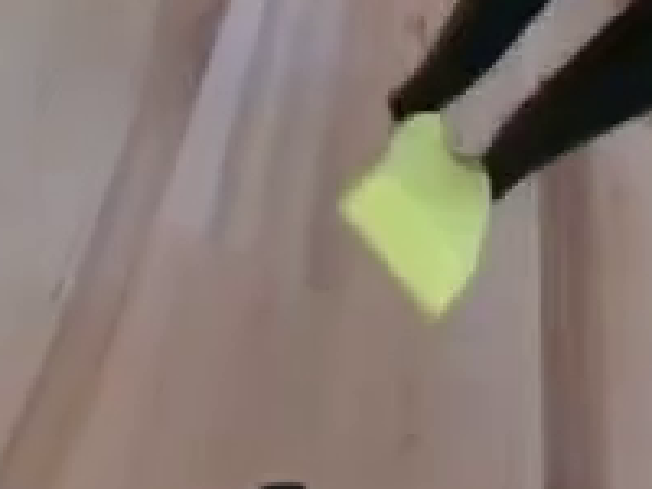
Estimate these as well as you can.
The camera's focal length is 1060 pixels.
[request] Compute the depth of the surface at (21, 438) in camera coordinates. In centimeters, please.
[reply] It's roughly 16.4 cm from the lens.
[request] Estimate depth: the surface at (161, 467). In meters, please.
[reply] Depth: 0.171 m.
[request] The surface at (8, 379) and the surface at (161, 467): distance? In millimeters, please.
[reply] That's roughly 28 mm.
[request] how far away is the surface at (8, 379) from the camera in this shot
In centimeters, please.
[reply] About 17.0 cm.
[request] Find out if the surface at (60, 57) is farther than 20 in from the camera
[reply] No
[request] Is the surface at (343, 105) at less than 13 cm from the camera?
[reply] No
